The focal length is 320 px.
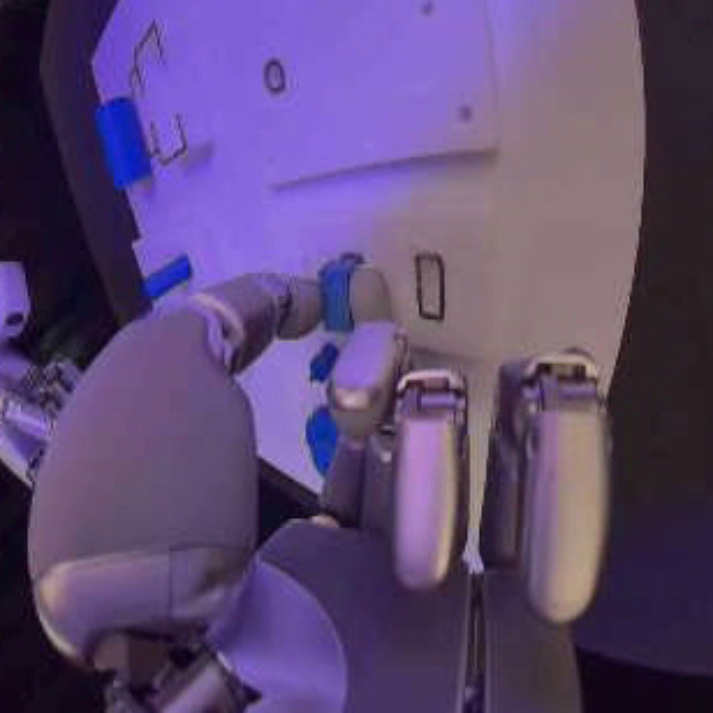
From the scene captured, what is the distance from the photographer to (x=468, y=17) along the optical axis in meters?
0.08

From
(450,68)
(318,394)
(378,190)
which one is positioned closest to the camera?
(450,68)

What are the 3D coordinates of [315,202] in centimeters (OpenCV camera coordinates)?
(-1.8, -5.8, 14.1)

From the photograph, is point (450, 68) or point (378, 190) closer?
point (450, 68)

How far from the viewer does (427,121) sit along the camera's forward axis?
0.10 metres

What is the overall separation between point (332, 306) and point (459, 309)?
0.06 metres

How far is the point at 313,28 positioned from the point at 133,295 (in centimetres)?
33.6

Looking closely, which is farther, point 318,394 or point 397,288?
point 318,394

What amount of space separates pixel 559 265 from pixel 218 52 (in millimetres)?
175

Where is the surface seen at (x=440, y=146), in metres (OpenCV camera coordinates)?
(0.032, -0.060, 0.103)

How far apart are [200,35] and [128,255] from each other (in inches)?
9.12

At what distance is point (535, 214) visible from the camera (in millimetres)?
103

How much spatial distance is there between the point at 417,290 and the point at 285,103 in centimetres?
9.0

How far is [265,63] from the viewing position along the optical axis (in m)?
0.12

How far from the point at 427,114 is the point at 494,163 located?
0.03 metres

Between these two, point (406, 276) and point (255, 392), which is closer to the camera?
point (406, 276)

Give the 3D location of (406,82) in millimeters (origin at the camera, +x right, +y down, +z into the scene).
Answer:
(21, -79, 97)

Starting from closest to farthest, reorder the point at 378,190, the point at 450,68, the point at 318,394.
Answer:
the point at 450,68
the point at 378,190
the point at 318,394

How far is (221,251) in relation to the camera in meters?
0.19

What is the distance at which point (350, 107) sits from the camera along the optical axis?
0.11m

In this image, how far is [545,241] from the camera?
106 mm

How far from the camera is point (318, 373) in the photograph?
0.592ft

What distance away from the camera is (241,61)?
11.8cm
